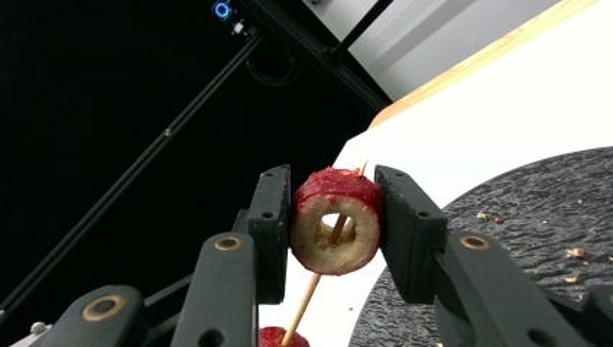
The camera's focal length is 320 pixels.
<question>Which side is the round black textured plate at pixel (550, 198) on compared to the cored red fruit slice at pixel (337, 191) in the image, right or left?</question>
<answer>right</answer>
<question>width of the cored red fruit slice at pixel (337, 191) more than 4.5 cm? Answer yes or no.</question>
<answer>no</answer>
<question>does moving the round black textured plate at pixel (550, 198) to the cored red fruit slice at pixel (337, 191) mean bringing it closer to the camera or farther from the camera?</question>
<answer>closer</answer>
